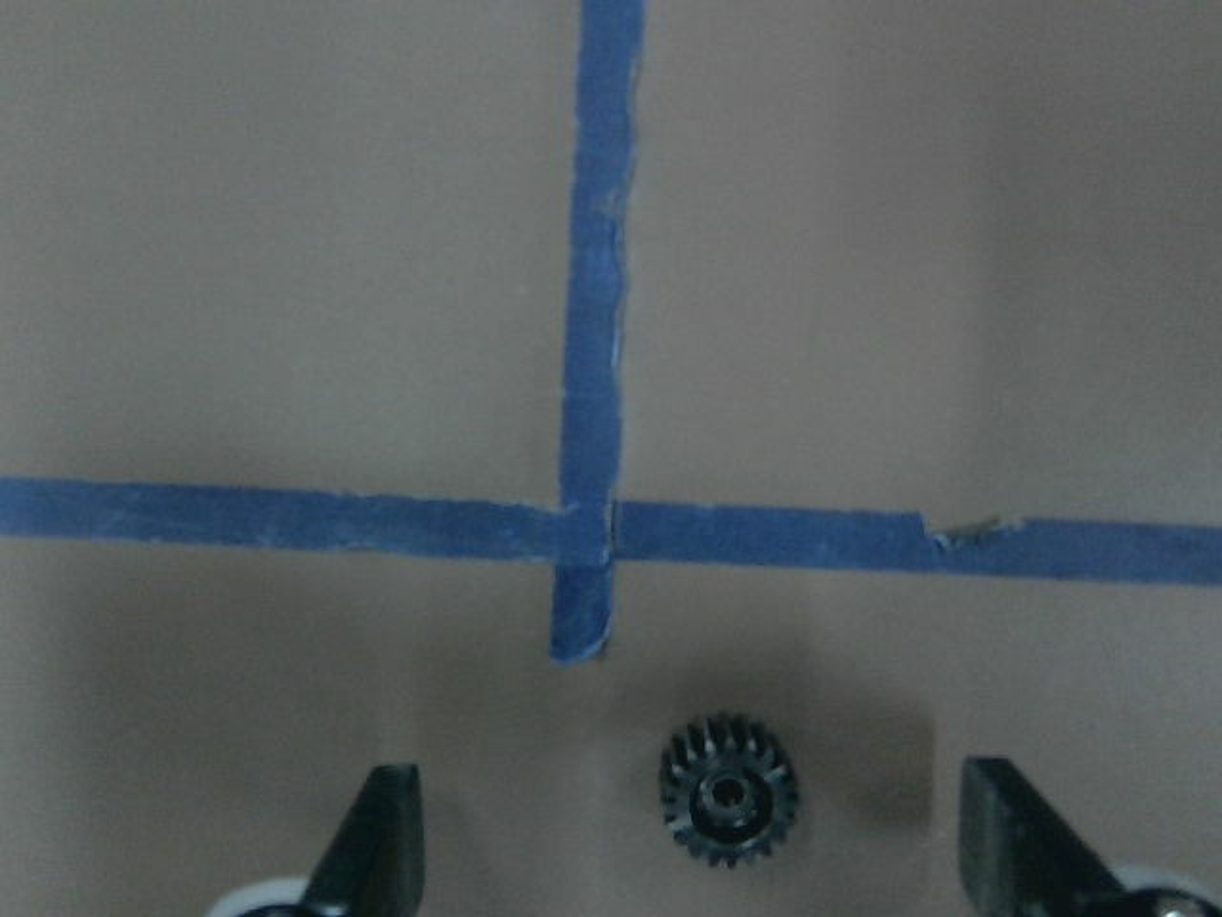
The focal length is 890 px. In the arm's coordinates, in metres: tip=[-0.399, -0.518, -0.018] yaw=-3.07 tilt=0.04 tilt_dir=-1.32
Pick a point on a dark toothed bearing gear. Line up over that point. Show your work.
Dark toothed bearing gear: at (730, 791)
Where the gripper would land: (684, 779)
Error right in the image ≈ 0.007 m
Error up in the image ≈ 0.004 m
Image right, in the arm's axes = (cos(yaw), sin(yaw)) = (cos(-3.07), sin(-3.07)) = (-0.997, -0.072)
Image up, in the arm's axes = (-sin(yaw), cos(yaw)) = (0.072, -0.997)
Move = error right × image right + error up × image up = 0.007 × (-0.997, -0.072) + 0.004 × (0.072, -0.997) = (-0.007, -0.004) m
Goal = tip + move = (-0.399, -0.518) + (-0.007, -0.004) = (-0.406, -0.522) m
Distance to move = √((-0.007)² + (-0.004)²) = 0.008 m
Already lined up (within 0.02 m)? 0.008 < 0.02, so yes
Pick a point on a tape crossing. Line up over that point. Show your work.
Tape crossing: at (589, 526)
Where the gripper would land: (684, 779)
Error right in the image ≈ -0.016 m
Error up in the image ≈ 0.048 m
Image right, in the arm's axes = (cos(yaw), sin(yaw)) = (cos(-3.07), sin(-3.07)) = (-0.997, -0.072)
Image up, in the arm's axes = (-sin(yaw), cos(yaw)) = (0.072, -0.997)
Move = error right × image right + error up × image up = -0.016 × (-0.997, -0.072) + 0.048 × (0.072, -0.997) = (0.019, -0.047) m
Goal = tip + move = (-0.399, -0.518) + (0.019, -0.047) = (-0.380, -0.565) m
Distance to move = √(0.019² + (-0.047)²) = 0.051 m
Already lined up (within 0.02 m)? 0.051 ≥ 0.02, so no
